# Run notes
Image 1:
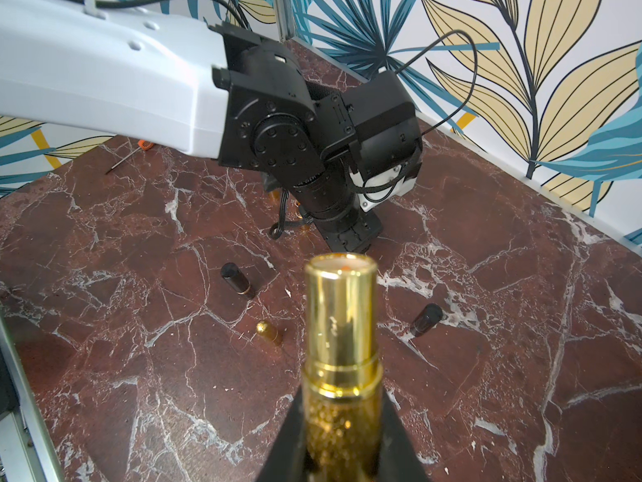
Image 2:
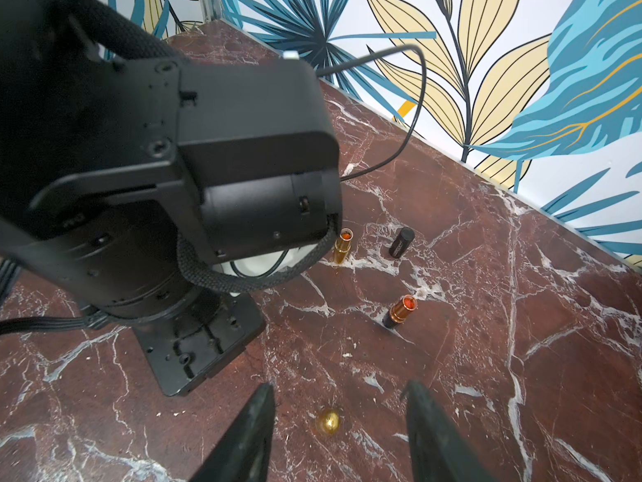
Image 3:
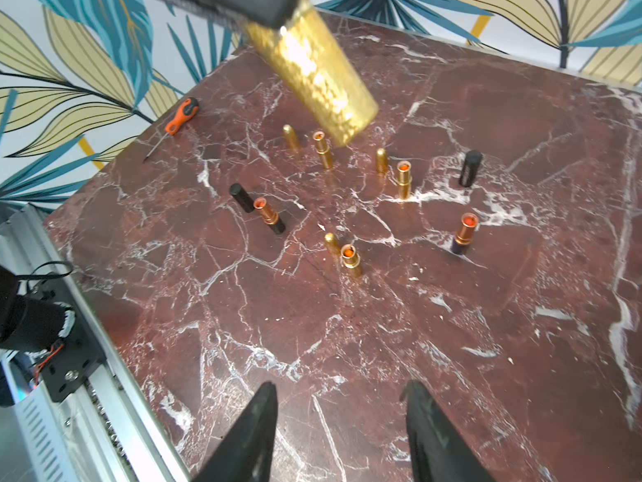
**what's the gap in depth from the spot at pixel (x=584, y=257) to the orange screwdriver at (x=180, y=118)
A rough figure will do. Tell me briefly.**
Looks like 28 cm.

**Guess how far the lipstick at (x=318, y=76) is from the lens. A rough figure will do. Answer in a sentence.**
The depth is 8 cm.

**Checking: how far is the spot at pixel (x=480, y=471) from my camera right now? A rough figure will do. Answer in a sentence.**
It's 6 cm away.

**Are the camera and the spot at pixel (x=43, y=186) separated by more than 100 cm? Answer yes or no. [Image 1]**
no

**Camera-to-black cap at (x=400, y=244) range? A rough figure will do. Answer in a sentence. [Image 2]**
I'd say 37 cm.

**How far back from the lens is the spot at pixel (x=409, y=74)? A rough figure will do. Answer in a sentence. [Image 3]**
I'd say 49 cm.

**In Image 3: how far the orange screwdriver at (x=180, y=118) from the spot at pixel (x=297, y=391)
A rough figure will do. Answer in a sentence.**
That's roughly 53 cm.

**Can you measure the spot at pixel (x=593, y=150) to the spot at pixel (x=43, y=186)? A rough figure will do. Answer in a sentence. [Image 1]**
The distance is about 91 cm.

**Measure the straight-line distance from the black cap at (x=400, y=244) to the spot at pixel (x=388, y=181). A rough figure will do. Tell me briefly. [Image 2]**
Roughly 14 cm.

